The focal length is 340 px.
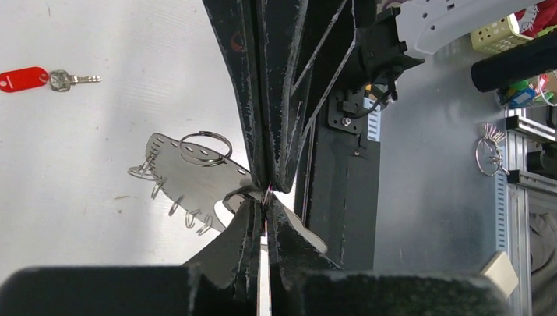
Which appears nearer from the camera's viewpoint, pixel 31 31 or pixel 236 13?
pixel 236 13

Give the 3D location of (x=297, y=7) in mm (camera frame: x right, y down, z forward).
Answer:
(6, -46, 105)

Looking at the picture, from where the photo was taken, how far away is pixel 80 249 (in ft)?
1.191

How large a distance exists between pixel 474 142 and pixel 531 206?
0.245 metres

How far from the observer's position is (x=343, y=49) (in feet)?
0.500

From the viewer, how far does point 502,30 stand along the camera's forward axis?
69.9 centimetres

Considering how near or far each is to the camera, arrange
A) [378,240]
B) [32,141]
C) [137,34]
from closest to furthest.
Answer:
[32,141] → [137,34] → [378,240]

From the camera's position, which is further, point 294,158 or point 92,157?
point 92,157

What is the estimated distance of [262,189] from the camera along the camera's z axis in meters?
0.130

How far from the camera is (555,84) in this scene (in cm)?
72.8

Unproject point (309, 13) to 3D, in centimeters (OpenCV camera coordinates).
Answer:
(1.2, -5.5, 13.1)

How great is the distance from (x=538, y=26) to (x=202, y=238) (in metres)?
0.827

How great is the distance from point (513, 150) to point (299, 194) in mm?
567

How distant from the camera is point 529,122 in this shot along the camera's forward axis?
0.778 metres

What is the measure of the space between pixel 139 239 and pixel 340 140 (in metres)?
0.331

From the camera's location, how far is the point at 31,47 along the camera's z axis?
1.217 feet

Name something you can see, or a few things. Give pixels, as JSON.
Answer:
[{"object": "keyring", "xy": [181, 177]}]

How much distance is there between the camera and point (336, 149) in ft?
1.791
